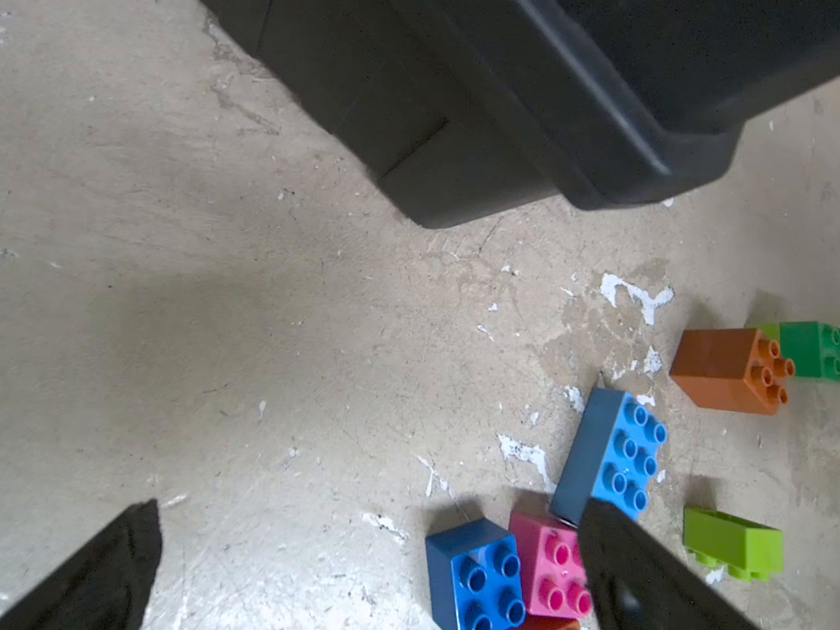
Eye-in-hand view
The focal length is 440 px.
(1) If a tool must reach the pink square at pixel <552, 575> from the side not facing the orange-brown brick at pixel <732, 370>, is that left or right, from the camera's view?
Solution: left
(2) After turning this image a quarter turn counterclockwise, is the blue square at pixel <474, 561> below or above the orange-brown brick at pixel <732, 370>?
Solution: below
